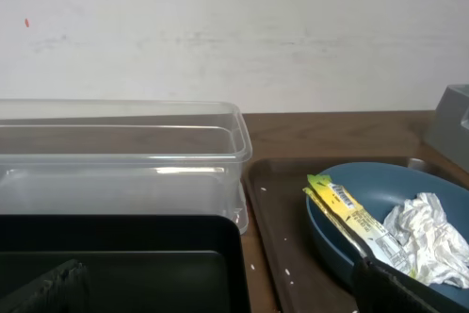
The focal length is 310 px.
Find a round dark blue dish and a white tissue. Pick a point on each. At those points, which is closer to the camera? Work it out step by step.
Round dark blue dish: at (382, 184), depth: about 37.5 cm
White tissue: at (435, 245), depth: about 29.7 cm
Comparison: 29.7 < 37.5
Answer: white tissue
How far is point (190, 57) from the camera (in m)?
0.551
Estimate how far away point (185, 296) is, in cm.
26.6
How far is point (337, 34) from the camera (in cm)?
56.7
